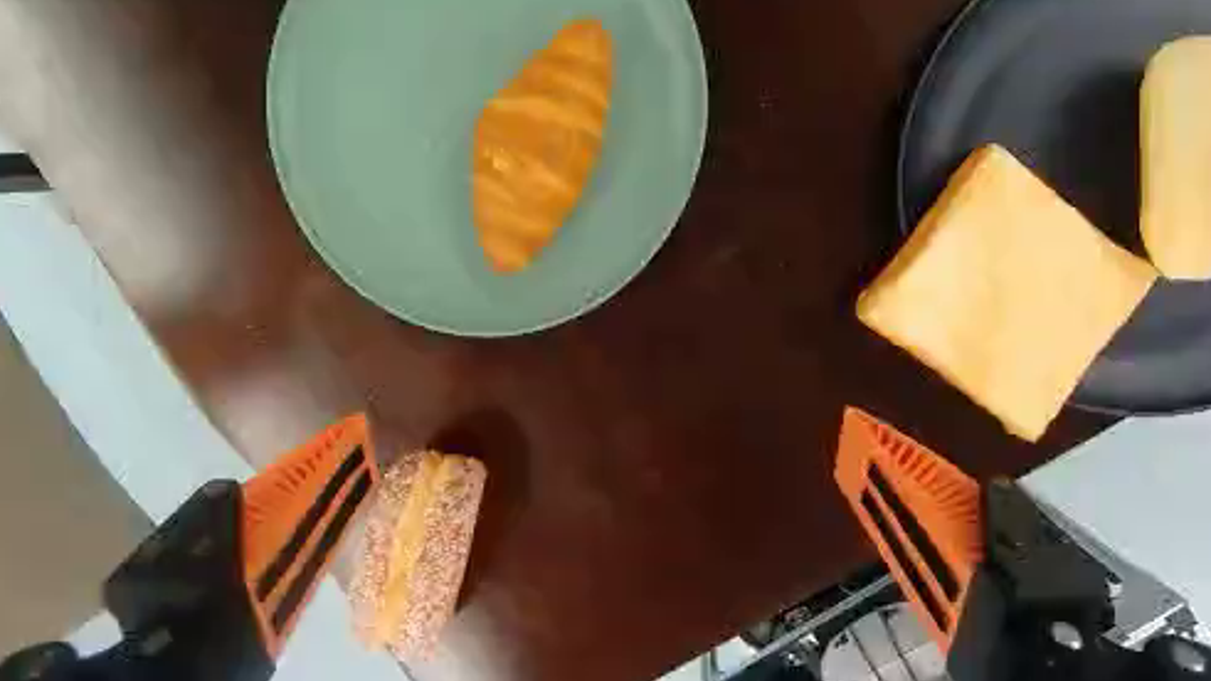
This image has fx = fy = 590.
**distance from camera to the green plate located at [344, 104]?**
roughly 13.5 in

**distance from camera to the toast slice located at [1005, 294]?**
roughly 11.6 in

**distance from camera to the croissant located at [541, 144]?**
roughly 11.8 in

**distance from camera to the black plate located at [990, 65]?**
roughly 11.9 in

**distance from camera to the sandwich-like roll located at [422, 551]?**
roughly 12.9 in

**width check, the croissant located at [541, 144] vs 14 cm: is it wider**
no

